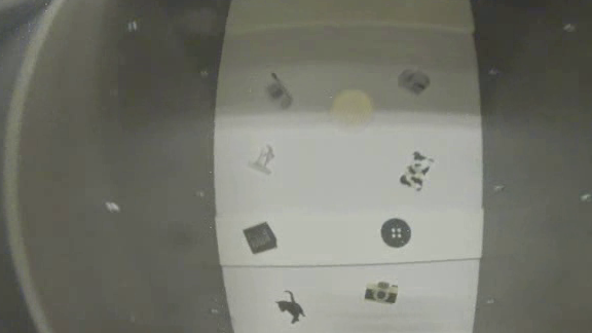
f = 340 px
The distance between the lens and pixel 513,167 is 22.7 centimeters.
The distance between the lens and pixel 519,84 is 21.8 centimeters.
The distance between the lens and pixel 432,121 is 28.7 centimeters.
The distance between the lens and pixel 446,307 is 26.6 centimeters.
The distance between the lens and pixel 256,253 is 29.0 centimeters.
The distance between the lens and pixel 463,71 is 28.9 centimeters.
